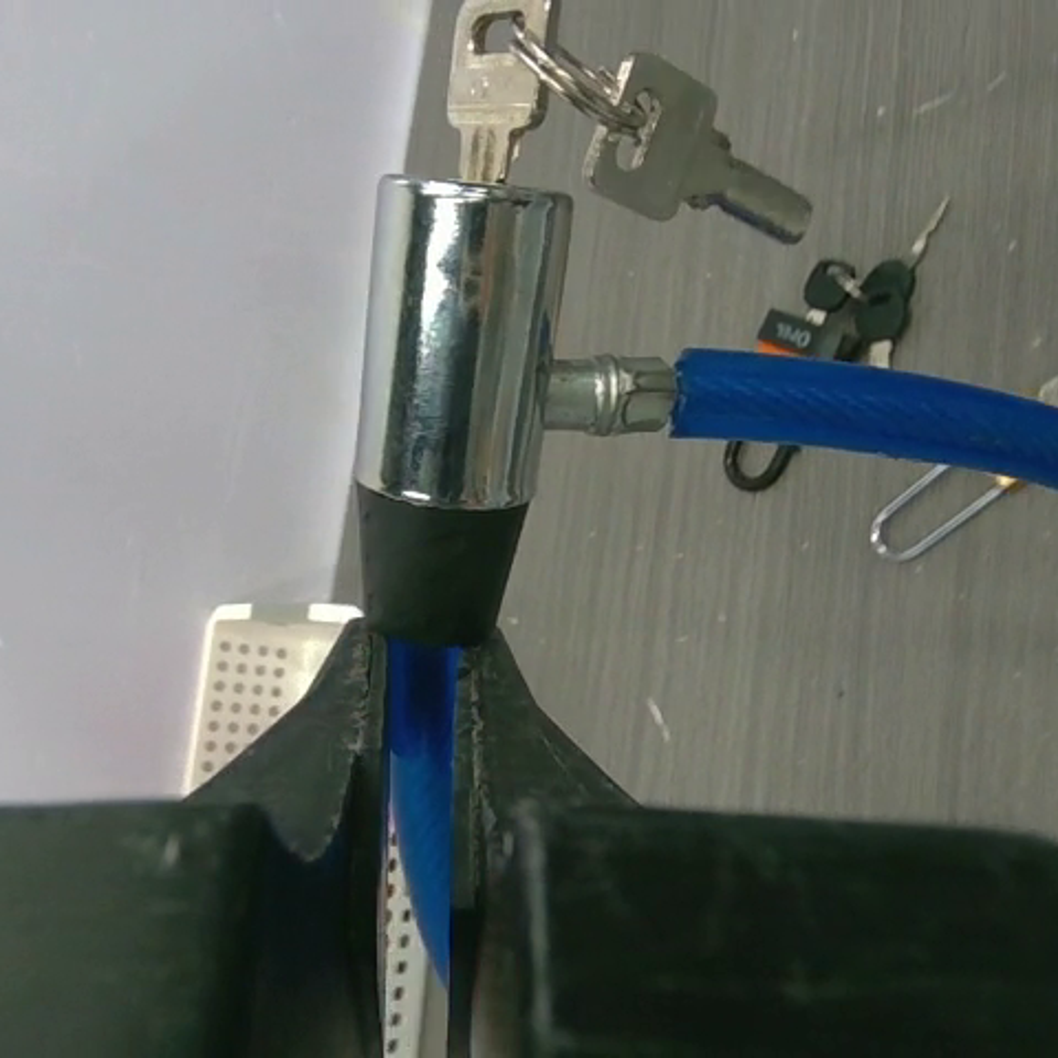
* **the silver barrel z-depth:** 10.9 cm
* **longest extent of the silver barrel:** 3.8 cm
* **the silver barrel_width:** 2.3 cm
